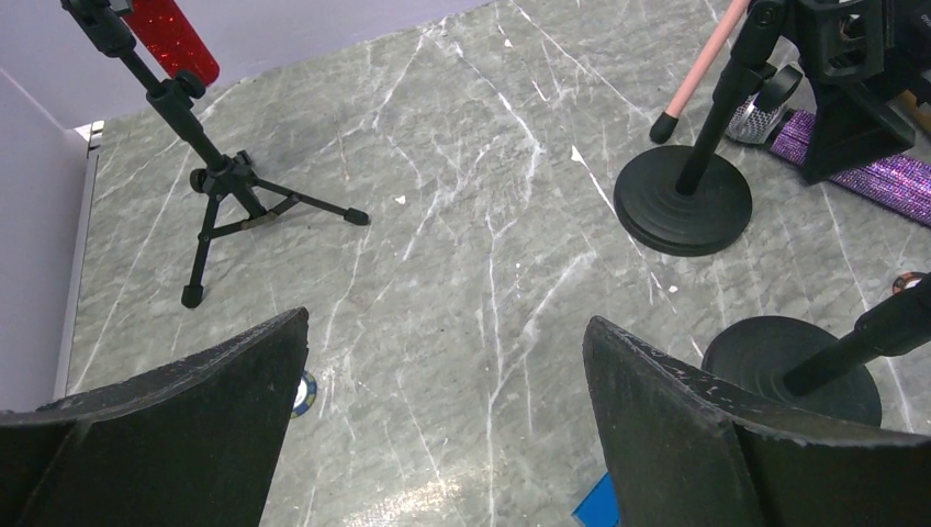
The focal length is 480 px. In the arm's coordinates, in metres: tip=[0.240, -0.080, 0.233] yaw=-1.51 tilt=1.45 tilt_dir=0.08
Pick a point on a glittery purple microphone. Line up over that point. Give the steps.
Glittery purple microphone: pixel (890, 181)
Spot straight below the gripper: (489, 456)
Offset right in the image ≈ 0.332 m
Offset up in the image ≈ 0.200 m
Image right, in the arm's axes = (cos(yaw), sin(yaw)) = (cos(-1.51), sin(-1.51)) = (0.061, -0.998)
Image up, in the arm's axes = (-sin(yaw), cos(yaw)) = (0.998, 0.061)
Move = offset right × image right + offset up × image up = 0.332 × (0.061, -0.998) + 0.200 × (0.998, 0.061) = (0.220, -0.319) m
Target = tip + move = (0.240, -0.080) + (0.220, -0.319) = (0.460, -0.399) m
Length of the move = √(0.220² + (-0.319)²) = 0.388 m
Lined up before moving (within 0.02 m)? 0.388 ≥ 0.02, so no
